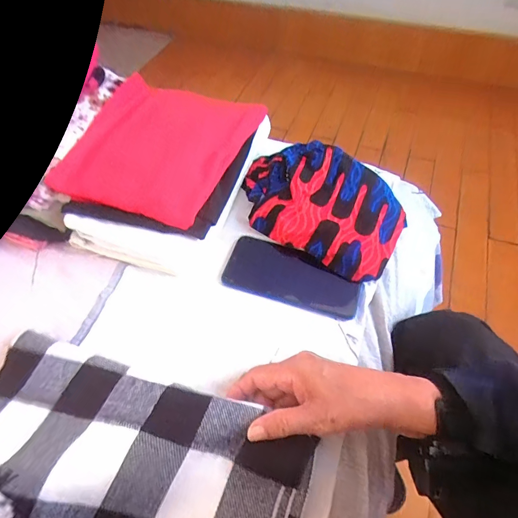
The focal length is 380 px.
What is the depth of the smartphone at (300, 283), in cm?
46.8
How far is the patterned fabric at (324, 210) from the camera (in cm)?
50.8
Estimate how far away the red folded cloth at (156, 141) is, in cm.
51.6
